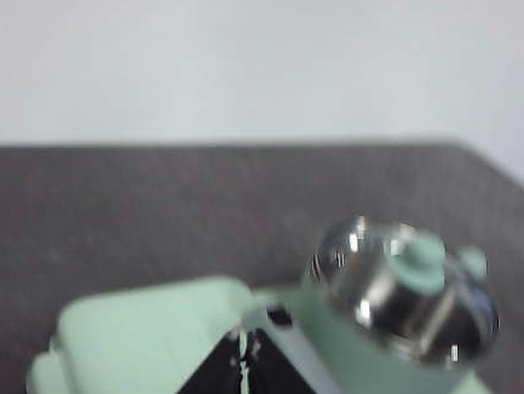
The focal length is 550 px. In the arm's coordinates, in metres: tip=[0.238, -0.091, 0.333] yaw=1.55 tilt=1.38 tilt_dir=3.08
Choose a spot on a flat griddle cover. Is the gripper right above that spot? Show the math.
Flat griddle cover: pixel (151, 361)
Where the gripper would land: below the image
Error right in the image ≈ -0.025 m
Error up in the image ≈ 0.191 m
Image right, in the arm's axes = (cos(yaw), sin(yaw)) = (cos(1.55), sin(1.55)) = (0.021, 1.000)
Image up, in the arm's axes = (-sin(yaw), cos(yaw)) = (-1.000, 0.021)
Move = error right × image right + error up × image up = -0.025 × (0.021, 1.000) + 0.191 × (-1.000, 0.021) = (-0.192, -0.021) m
Target = tip + move = (0.238, -0.091) + (-0.192, -0.021) = (0.046, -0.112) m
Distance to move = √((-0.192)² + (-0.021)²) = 0.193 m
Lined up (within 0.02 m)? 0.193 ≥ 0.02, so no
